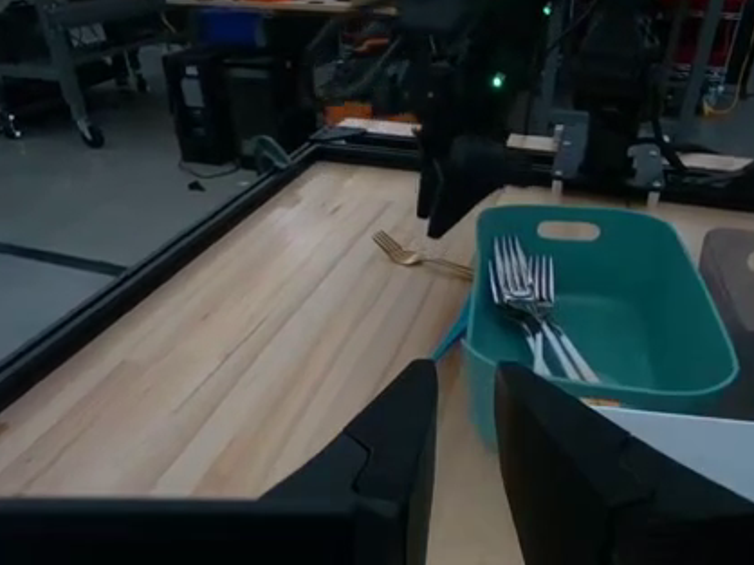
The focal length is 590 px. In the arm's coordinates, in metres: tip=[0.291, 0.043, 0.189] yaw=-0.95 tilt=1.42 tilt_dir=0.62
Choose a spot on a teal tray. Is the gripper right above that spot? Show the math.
Teal tray: pixel (635, 313)
Going straight down, the gripper lands: below the image
Error right in the image ≈ 0.160 m
Error up in the image ≈ 0.308 m
Image right, in the arm's axes = (cos(yaw), sin(yaw)) = (cos(-0.95), sin(-0.95)) = (0.582, -0.813)
Image up, in the arm's axes = (-sin(yaw), cos(yaw)) = (0.813, 0.582)
Move = error right * image right + error up * image up = 0.160 * (0.582, -0.813) + 0.308 * (0.813, 0.582) = (0.344, 0.049) m
Target = tip + move = (0.291, 0.043) + (0.344, 0.049) = (0.635, 0.092) m
Length of the move = sqrt(0.344^2 + 0.049^2) = 0.347 m
Lined up (within 0.02 m)? 0.347 >= 0.02, so no
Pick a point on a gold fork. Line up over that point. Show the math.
Gold fork: pixel (403, 257)
Going straight down, the gripper lands: below the image
Error right in the image ≈ -0.026 m
Error up in the image ≈ 0.412 m
Image right, in the arm's axes = (cos(yaw), sin(yaw)) = (cos(-0.95), sin(-0.95)) = (0.582, -0.813)
Image up, in the arm's axes = (-sin(yaw), cos(yaw)) = (0.813, 0.582)
Move = error right * image right + error up * image up = -0.026 * (0.582, -0.813) + 0.412 * (0.813, 0.582) = (0.320, 0.261) m
Target = tip + move = (0.291, 0.043) + (0.320, 0.261) = (0.611, 0.304) m
Length of the move = sqrt(0.320^2 + 0.261^2) = 0.413 m
Lined up before the move (within 0.02 m)? 0.413 >= 0.02, so no
